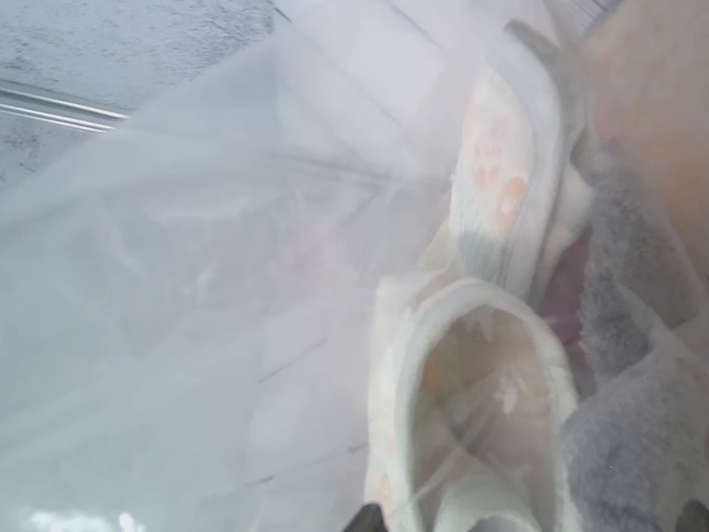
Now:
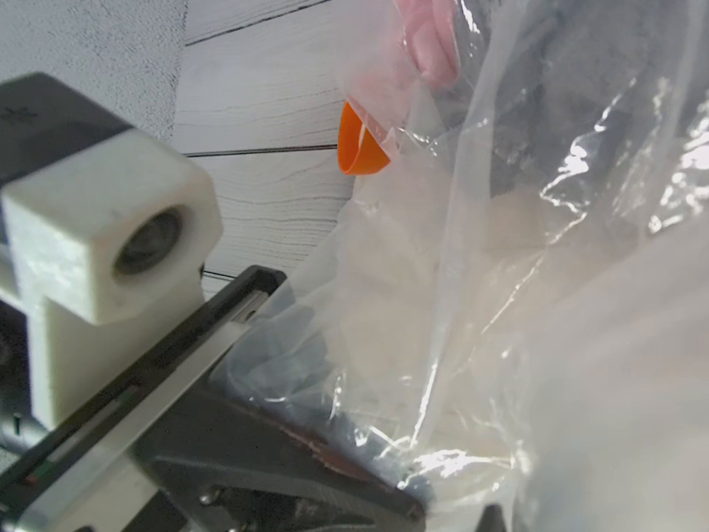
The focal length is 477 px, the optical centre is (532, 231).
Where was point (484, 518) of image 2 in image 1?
moved
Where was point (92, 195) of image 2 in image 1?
moved
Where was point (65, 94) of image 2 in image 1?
moved
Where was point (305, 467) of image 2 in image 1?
moved
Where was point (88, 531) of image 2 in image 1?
out of view
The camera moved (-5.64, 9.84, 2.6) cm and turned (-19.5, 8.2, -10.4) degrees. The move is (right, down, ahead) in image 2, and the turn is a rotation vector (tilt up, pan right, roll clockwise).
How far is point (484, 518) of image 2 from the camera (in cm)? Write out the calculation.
Same point in image 1: it moved, so can't triangulate
Estimated depth ≈ 8.1 cm
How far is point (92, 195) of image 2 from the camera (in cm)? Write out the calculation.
Same point in image 1: it moved, so can't triangulate
Estimated depth ≈ 9.1 cm
